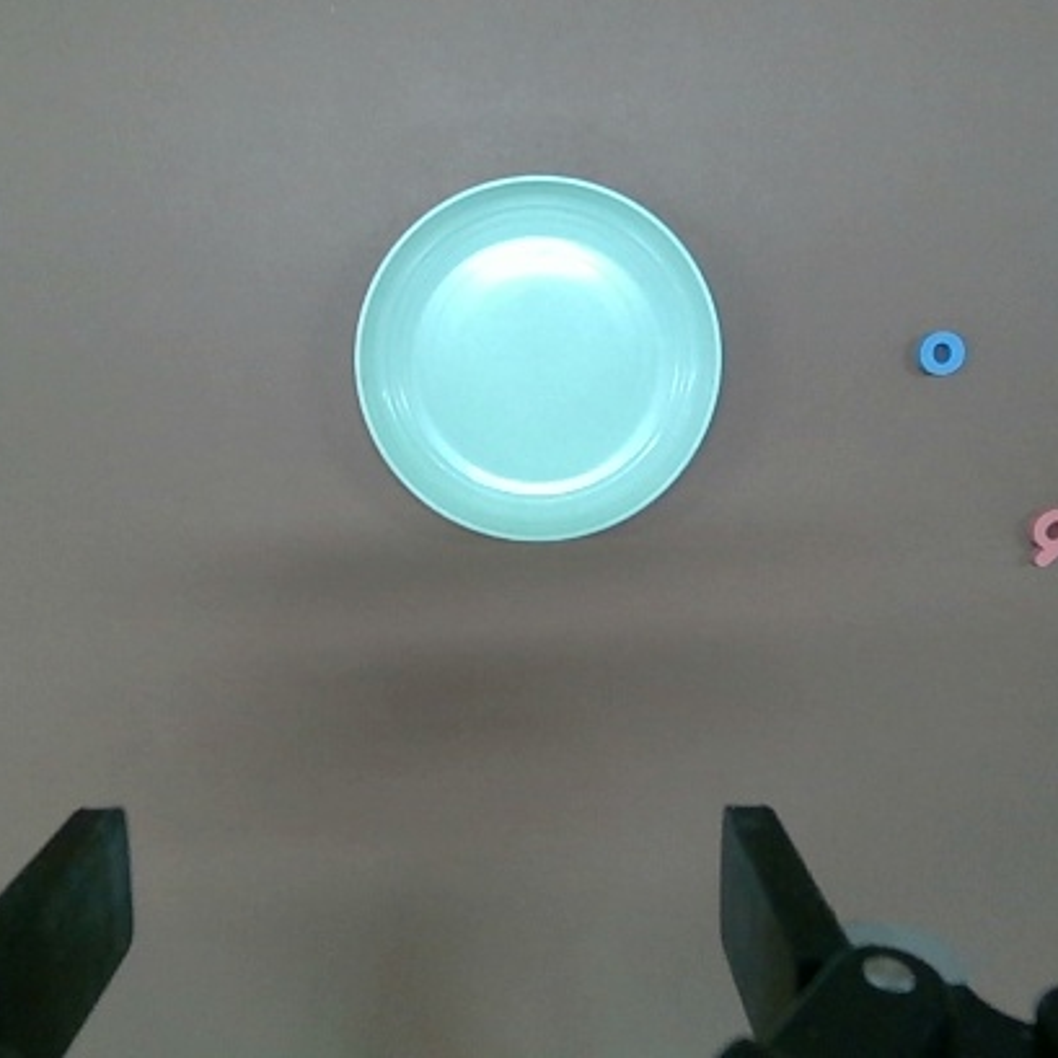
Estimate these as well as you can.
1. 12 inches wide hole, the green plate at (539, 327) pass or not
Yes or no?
yes
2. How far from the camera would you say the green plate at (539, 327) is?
56.1 centimetres
